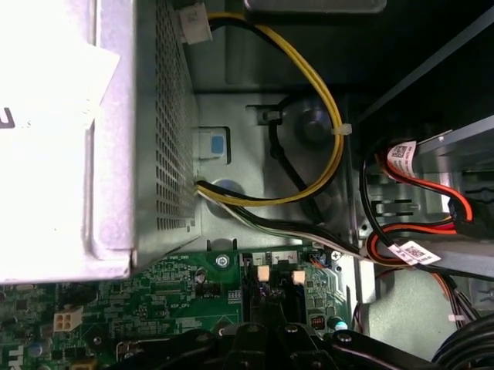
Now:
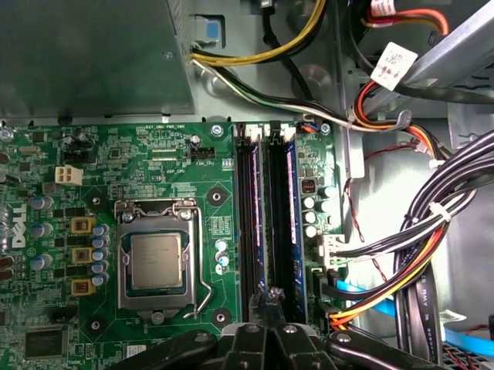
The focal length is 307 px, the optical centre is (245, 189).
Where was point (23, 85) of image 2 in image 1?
hidden
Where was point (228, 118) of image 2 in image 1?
[234, 241]
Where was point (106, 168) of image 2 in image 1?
[107, 304]
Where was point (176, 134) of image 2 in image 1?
[180, 265]
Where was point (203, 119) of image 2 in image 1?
[208, 243]
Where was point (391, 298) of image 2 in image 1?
out of view
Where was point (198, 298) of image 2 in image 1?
out of view
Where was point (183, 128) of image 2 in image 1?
[187, 258]
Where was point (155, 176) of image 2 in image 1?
[159, 311]
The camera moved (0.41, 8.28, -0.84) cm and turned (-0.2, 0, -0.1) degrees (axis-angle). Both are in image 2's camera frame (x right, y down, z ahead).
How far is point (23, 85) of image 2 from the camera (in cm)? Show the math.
Same point in image 1: hidden, so can't triangulate
Depth by eye: about 15.9 cm
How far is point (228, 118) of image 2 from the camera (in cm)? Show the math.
Same point in image 1: (234, 241)
Lens distortion: small
With the camera's turn undone = (234, 241) rotated by (0.2, 0, 0.1) degrees = (234, 240)
Shift in y = 240 - 118 = 122 px
Pixels from centre = 240 - 189 = 51 px
Depth = (focal length * move down - pixels from centre * move ahead) / shift = (307 * 8.28 - 51 * (-0.84)) / 122 = (2541.96 - (-42.84)) / 122 = 2584.8 / 122 = 21.2 cm
